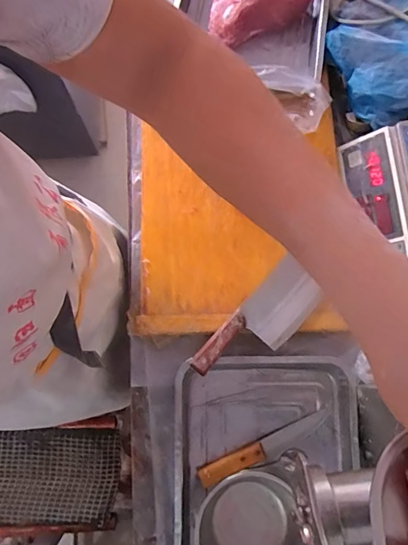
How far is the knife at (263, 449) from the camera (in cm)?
66.5
